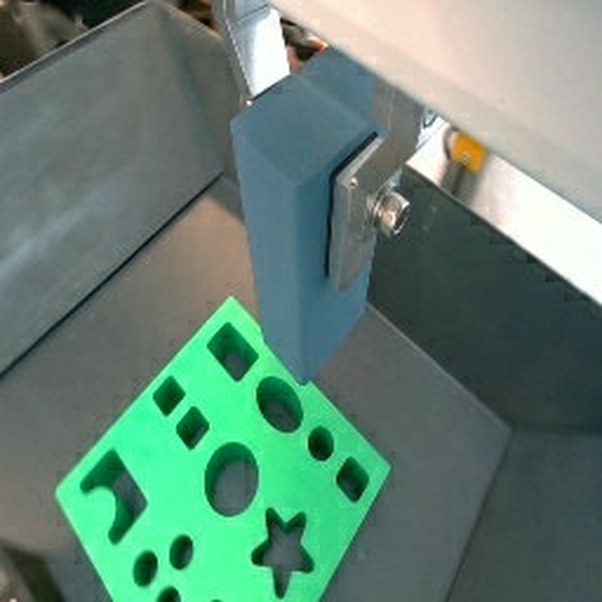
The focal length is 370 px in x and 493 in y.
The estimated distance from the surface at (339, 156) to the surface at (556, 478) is 39 cm.
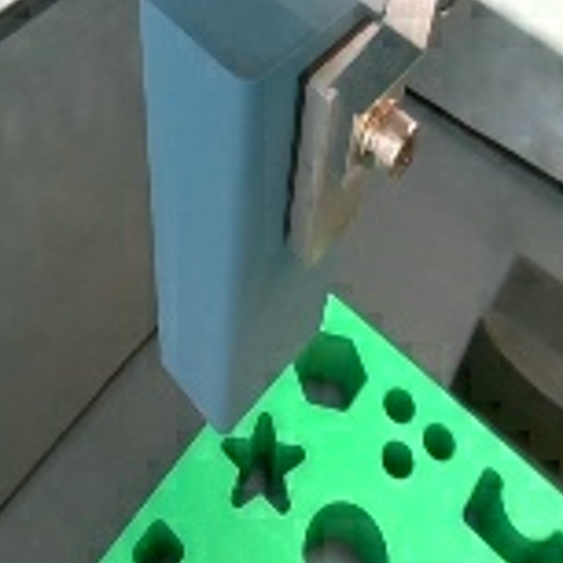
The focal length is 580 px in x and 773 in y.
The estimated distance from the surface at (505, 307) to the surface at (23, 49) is 42 cm.
